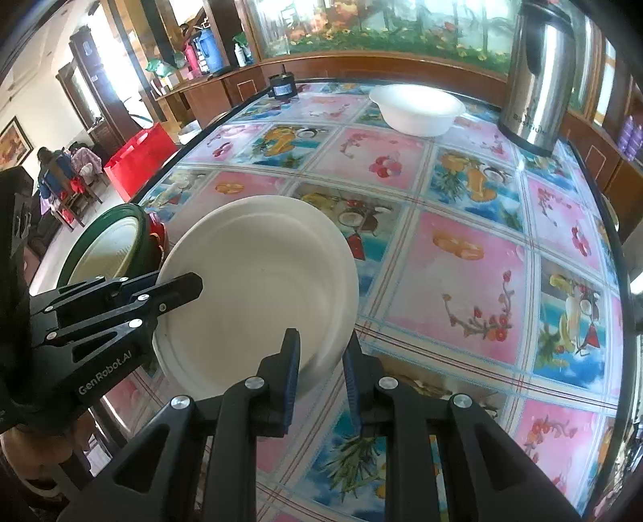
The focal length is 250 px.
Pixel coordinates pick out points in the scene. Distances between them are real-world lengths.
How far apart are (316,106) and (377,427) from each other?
0.52m

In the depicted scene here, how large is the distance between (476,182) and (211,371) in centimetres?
33.7

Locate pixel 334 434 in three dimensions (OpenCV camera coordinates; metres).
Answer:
(0.011, 0.115, 0.147)

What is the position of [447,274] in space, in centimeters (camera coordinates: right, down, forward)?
(11.2, 0.2, 19.7)

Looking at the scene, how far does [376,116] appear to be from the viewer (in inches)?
14.20

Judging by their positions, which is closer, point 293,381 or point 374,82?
point 293,381

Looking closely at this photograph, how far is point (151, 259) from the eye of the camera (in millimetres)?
191

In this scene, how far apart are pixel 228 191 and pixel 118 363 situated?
0.920ft

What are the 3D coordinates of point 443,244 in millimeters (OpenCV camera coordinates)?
(117, -25, 212)

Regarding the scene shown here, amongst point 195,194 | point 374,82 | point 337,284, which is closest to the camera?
point 337,284

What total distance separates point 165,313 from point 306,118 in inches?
15.85

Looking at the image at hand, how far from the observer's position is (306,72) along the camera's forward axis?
3.321 feet

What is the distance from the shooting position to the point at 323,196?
0.27 metres

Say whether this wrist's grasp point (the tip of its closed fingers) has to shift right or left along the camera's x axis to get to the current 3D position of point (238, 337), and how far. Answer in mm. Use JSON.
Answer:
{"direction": "left", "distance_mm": 56}

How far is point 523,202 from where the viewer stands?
0.732 ft

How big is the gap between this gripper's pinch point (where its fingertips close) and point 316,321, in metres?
0.02

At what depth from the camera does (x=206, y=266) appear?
0.16 metres

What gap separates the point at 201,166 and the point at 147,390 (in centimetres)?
35.4

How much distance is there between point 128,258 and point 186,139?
191.6 cm

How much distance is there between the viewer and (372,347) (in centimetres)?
17.8

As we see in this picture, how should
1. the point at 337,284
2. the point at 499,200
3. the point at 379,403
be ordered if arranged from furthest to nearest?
the point at 499,200, the point at 337,284, the point at 379,403

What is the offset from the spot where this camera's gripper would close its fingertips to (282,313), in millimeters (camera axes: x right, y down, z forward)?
(-26, -9, 32)

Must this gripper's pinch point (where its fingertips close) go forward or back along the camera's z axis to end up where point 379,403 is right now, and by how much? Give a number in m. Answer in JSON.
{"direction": "back", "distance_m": 0.057}

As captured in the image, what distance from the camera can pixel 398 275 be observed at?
20.4 cm

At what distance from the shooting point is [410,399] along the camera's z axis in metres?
0.07

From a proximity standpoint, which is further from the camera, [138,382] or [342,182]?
[342,182]

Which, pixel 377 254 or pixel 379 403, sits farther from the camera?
pixel 377 254
